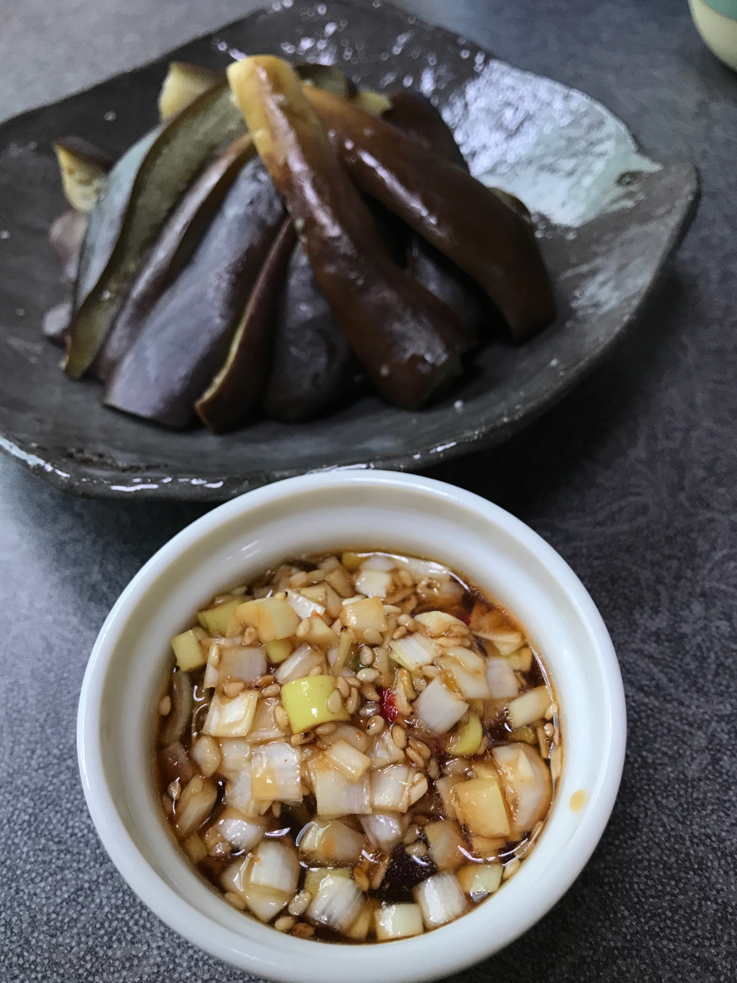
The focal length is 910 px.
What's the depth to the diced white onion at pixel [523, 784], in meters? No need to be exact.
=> The depth is 0.14 meters.
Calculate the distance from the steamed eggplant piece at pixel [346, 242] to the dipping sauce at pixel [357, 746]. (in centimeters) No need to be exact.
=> roughly 12 centimeters
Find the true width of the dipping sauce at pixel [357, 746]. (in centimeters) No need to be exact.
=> That'd be about 6 centimeters.
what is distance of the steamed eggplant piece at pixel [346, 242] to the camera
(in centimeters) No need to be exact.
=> Depth: 21 centimeters.
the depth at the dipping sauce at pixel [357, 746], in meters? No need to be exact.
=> Looks like 0.15 meters.
